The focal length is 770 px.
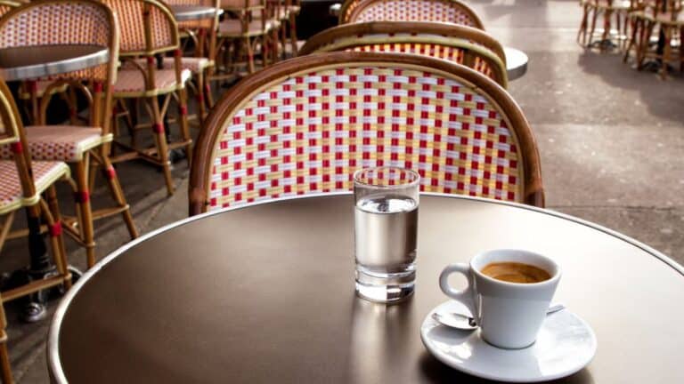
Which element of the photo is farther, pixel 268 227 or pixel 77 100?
pixel 77 100

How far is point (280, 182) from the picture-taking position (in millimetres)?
1456

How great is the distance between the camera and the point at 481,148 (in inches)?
56.2

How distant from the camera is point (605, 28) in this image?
24.7 ft

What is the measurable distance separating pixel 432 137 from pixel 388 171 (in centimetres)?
62

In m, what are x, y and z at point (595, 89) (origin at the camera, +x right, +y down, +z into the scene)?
(1.89, -0.77, 5.71)

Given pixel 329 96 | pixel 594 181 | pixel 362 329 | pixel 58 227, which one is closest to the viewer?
pixel 362 329

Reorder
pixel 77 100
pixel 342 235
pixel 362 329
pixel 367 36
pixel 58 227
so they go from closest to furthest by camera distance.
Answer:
pixel 362 329 < pixel 342 235 < pixel 367 36 < pixel 58 227 < pixel 77 100

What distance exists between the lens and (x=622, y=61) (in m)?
6.85

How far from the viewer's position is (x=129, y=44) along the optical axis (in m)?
3.31

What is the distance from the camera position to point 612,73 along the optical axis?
6.31 meters

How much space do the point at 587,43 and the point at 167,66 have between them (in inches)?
212

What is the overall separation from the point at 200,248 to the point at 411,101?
682mm

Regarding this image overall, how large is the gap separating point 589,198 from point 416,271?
9.03 ft

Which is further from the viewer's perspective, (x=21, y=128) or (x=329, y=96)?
(x=21, y=128)

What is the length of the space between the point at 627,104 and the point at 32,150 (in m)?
4.02

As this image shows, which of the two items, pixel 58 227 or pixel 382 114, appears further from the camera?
pixel 58 227

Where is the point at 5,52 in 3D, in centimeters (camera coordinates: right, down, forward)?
(-114, -47, 259)

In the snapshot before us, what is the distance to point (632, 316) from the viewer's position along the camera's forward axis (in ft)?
2.47

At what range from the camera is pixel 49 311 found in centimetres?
237

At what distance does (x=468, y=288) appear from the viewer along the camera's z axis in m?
0.70

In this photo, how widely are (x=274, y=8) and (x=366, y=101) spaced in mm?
4905

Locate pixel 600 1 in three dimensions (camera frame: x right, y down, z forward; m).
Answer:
(2.49, -1.84, 7.38)
